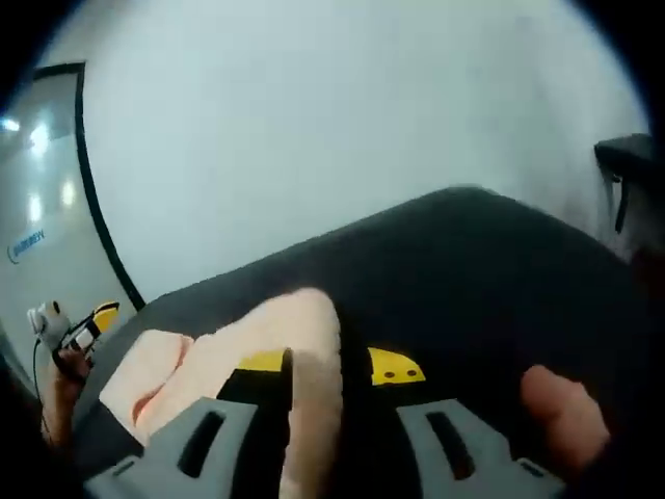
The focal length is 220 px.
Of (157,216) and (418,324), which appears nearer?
(418,324)

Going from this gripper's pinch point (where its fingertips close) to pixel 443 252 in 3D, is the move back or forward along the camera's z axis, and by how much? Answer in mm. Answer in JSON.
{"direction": "forward", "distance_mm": 88}

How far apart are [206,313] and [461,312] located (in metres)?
0.378

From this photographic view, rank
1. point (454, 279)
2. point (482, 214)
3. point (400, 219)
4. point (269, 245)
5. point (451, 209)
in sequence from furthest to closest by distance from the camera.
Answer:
point (269, 245) > point (400, 219) > point (451, 209) > point (482, 214) > point (454, 279)

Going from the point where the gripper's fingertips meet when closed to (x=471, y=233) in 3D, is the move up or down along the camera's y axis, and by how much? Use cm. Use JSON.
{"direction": "up", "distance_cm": 7.3}

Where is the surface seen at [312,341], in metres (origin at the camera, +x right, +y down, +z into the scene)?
(-0.012, 0.058, 0.129)

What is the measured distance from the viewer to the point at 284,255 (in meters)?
0.459

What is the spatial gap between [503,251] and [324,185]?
0.368 metres

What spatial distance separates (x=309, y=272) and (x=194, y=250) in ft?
1.472

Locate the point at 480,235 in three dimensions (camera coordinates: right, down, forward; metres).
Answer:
(0.170, -0.015, 0.208)

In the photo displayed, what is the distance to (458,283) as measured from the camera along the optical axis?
6.41 inches

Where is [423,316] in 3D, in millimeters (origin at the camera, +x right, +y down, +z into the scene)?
(70, 51, 150)

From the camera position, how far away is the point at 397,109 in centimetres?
36.8

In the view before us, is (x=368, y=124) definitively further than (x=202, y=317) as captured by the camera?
Yes

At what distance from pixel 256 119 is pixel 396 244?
399 millimetres

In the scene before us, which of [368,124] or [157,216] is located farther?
[157,216]

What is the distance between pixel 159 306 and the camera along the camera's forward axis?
1.758ft

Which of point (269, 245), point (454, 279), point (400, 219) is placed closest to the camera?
point (454, 279)

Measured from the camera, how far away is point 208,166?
1.513 ft

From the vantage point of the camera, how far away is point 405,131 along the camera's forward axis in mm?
386

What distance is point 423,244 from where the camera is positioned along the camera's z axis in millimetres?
251

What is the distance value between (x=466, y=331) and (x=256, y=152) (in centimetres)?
49.2

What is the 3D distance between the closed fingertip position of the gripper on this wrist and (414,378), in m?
0.059

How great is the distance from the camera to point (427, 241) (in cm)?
25.1

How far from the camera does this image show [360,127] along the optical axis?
396 mm

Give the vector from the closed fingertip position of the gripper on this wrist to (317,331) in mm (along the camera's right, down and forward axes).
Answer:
(-20, -1, 11)

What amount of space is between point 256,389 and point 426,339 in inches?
4.40
